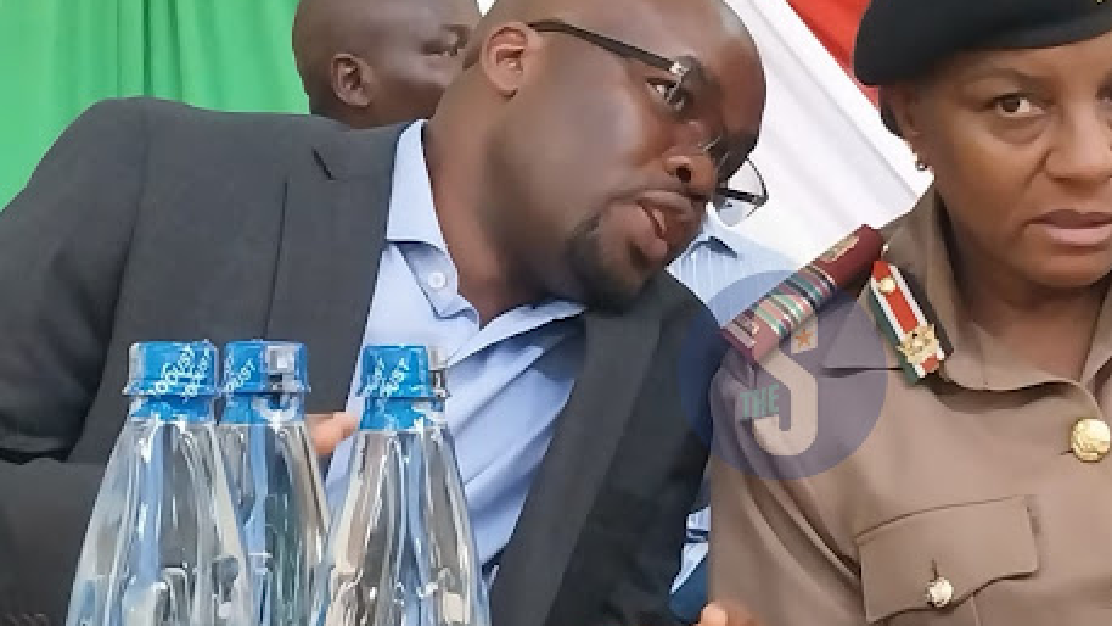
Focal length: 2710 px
Question: From where this photo was taken, how far away is the black eyeglasses seen at x=682, y=110?
Answer: about 1.48 m

Question: From where this photo was taken, how far away is the uniform collar seen at x=979, y=344?
Answer: about 1.37 m

Question: From where this photo was taken, how far away is the light blue dress shirt seen at x=475, y=356?
Answer: about 1.44 m

Question: From where this photo was taken, how far away is the surface at x=974, y=281?
Answer: about 1.39 m

